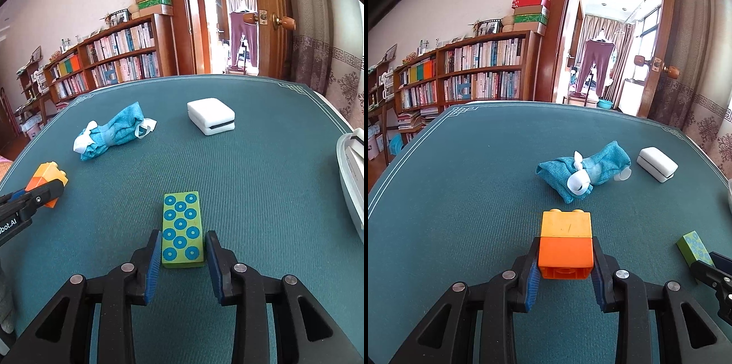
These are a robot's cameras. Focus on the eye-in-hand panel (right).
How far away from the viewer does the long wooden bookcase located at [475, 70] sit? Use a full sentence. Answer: From the viewpoint of this photo, the long wooden bookcase located at [475, 70] is 1.010 m away.
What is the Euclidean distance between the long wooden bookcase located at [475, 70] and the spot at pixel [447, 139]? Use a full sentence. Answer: In the real scene, the long wooden bookcase located at [475, 70] and the spot at pixel [447, 139] are separated by 1.117 m, point to point.
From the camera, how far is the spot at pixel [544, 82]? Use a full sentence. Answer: The spot at pixel [544, 82] appears at a camera distance of 1.174 m.
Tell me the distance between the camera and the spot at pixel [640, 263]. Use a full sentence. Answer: In this image, the depth of the spot at pixel [640, 263] is roughly 0.133 m.
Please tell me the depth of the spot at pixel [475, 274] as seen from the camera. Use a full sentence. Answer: The distance from the camera to the spot at pixel [475, 274] is 0.118 m.
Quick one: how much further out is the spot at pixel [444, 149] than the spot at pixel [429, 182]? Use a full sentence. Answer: Compared with the spot at pixel [429, 182], the spot at pixel [444, 149] is farther from the lens by 0.059 m.
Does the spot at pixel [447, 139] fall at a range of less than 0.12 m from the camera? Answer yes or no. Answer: No.
